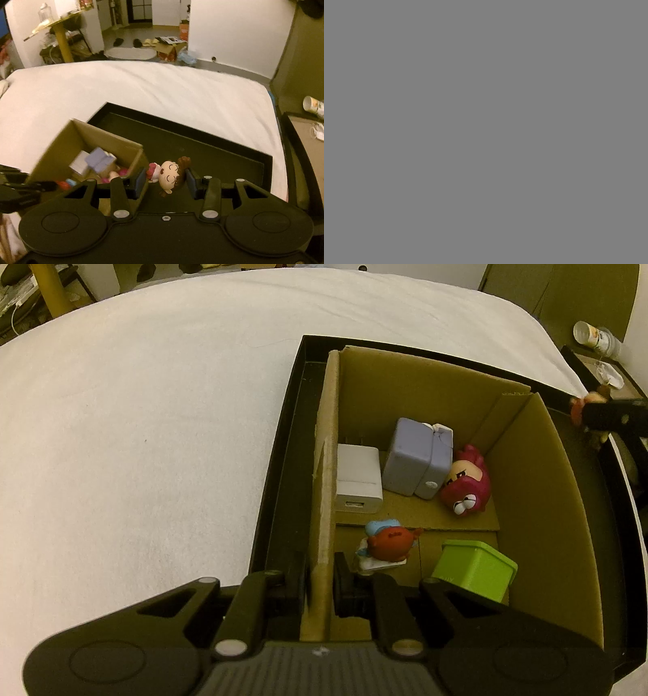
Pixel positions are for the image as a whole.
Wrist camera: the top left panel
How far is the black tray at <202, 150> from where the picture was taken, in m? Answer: About 0.32 metres
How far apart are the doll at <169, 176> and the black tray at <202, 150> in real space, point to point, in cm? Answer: About 21 centimetres
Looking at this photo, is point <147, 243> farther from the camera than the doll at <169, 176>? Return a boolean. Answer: False
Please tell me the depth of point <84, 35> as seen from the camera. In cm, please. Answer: About 129 centimetres
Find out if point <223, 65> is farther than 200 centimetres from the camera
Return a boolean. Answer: False
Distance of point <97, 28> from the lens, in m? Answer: About 1.40 metres
